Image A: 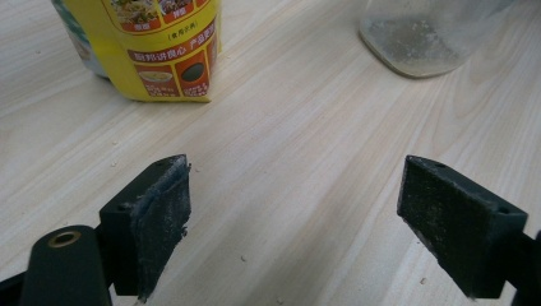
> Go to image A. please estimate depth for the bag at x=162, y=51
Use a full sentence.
Seen from the camera, the bag at x=162, y=51 lies at a depth of 119 millimeters.
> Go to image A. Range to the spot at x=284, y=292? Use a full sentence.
The spot at x=284, y=292 is at a depth of 117 millimeters.
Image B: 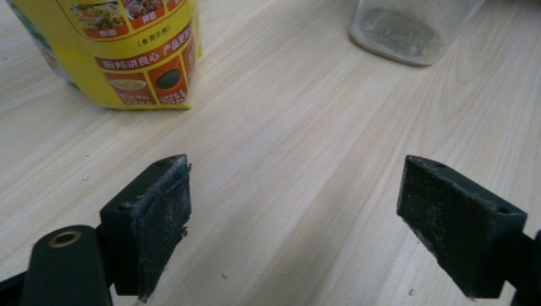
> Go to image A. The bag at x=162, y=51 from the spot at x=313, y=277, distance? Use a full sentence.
The vector from the bag at x=162, y=51 to the spot at x=313, y=277 has a length of 118 millimeters.
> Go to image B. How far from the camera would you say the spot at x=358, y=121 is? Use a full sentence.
The spot at x=358, y=121 sits 169 millimeters from the camera.
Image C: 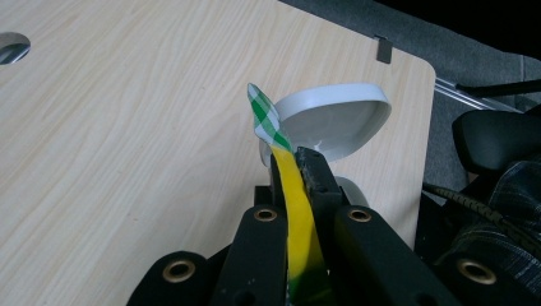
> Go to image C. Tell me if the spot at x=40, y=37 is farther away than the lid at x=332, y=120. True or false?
True.
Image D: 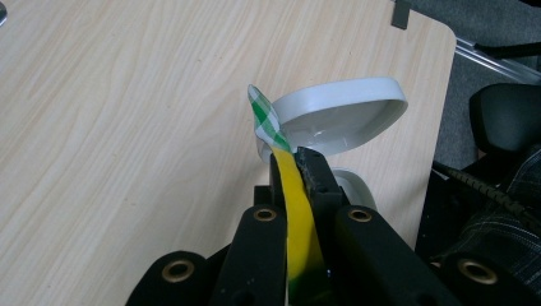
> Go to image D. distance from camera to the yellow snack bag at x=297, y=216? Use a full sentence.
From the lens, the yellow snack bag at x=297, y=216 is about 78 millimeters away.
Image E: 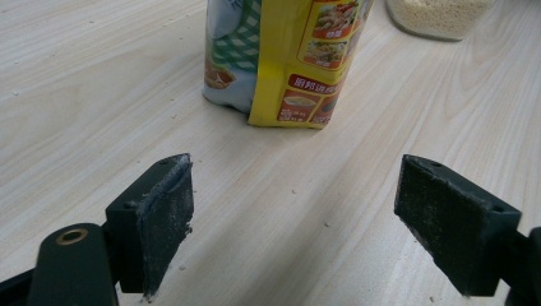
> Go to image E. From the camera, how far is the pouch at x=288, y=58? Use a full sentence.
The camera's distance to the pouch at x=288, y=58 comes out to 125 millimeters.
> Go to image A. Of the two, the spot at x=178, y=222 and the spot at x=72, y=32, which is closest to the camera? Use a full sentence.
Looking at the spot at x=178, y=222 and the spot at x=72, y=32, what sits nearer the lens is the spot at x=178, y=222.
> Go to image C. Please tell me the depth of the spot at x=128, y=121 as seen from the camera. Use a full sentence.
The spot at x=128, y=121 appears at a camera distance of 308 millimeters.
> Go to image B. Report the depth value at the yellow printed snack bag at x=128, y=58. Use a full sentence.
Relative to the camera, the yellow printed snack bag at x=128, y=58 sits at a depth of 110 millimeters.
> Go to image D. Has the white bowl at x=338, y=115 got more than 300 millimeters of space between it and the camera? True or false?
False.
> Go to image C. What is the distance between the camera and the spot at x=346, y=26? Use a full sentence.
The estimated depth of the spot at x=346, y=26 from the camera is 1388 millimeters.
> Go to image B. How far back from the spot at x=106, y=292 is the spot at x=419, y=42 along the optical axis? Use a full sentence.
The depth gap between the spot at x=106, y=292 and the farther spot at x=419, y=42 is 152 millimeters.
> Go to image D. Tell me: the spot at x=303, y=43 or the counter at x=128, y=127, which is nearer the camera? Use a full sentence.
Comparing the spot at x=303, y=43 and the counter at x=128, y=127, the smaller distance from the camera belongs to the counter at x=128, y=127.
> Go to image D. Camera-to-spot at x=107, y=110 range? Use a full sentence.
Relative to the camera, the spot at x=107, y=110 sits at a depth of 283 millimeters.
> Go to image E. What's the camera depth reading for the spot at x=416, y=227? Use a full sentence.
From where the picture was taken, the spot at x=416, y=227 is about 86 millimeters away.
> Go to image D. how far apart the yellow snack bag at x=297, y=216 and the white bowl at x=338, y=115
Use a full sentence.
The vector from the yellow snack bag at x=297, y=216 to the white bowl at x=338, y=115 has a length of 84 millimeters.
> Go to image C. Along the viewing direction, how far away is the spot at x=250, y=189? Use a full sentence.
Seen from the camera, the spot at x=250, y=189 lies at a depth of 298 millimeters.
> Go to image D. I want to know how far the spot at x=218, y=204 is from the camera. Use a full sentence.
From where the picture was taken, the spot at x=218, y=204 is about 273 millimeters away.
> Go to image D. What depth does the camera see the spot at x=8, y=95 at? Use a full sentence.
The camera sees the spot at x=8, y=95 at a depth of 275 millimeters.
